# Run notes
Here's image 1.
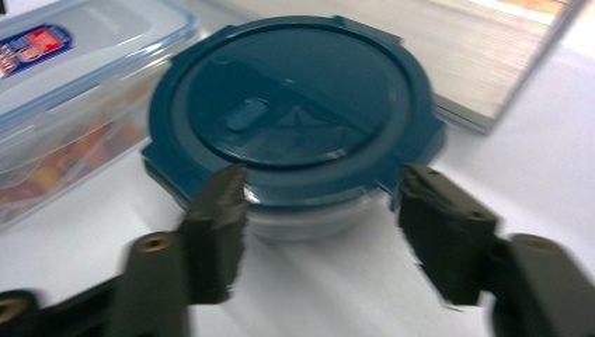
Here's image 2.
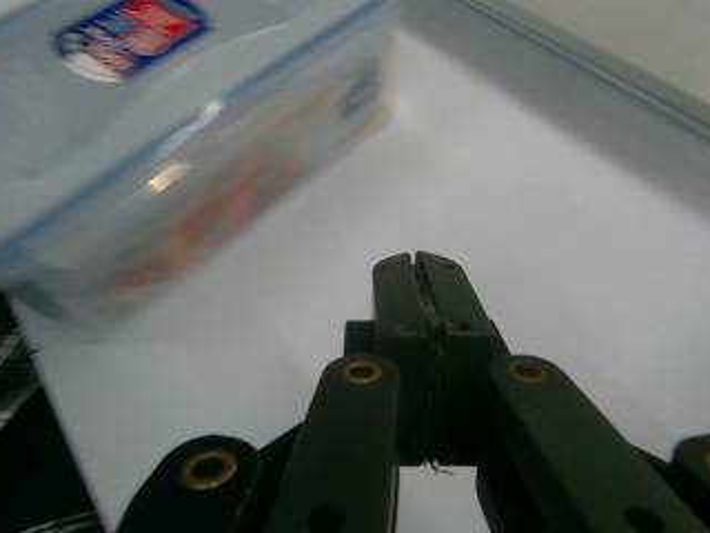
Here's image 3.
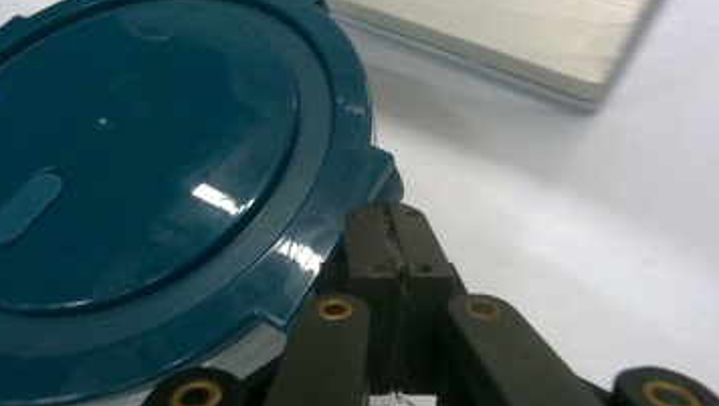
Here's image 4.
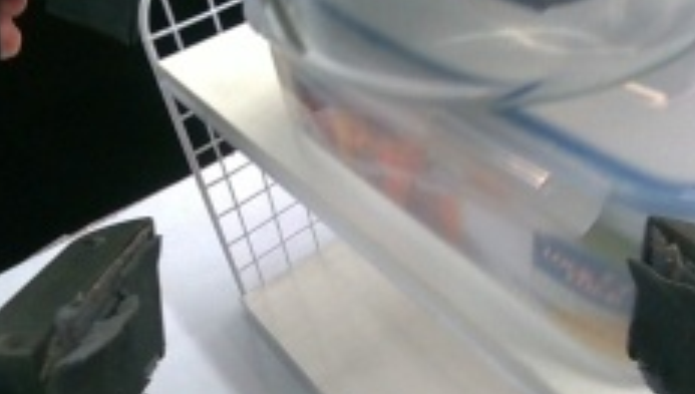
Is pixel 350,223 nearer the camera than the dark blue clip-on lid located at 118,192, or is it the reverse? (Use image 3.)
Pixel 350,223, it seems.
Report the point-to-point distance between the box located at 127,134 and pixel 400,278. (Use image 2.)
About 11.6 cm, straight-line.
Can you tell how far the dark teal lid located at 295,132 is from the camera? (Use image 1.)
Around 14.9 cm.
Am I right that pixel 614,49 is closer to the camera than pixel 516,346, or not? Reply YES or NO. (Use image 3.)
NO
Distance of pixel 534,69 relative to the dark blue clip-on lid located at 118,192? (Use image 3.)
Roughly 17.6 cm.
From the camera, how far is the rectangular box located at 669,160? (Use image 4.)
Estimated at 13.2 cm.
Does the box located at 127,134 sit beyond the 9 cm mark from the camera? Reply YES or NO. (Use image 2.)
YES
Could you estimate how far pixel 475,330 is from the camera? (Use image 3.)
About 6.6 cm.
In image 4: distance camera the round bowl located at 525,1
Looks like 18.7 cm.
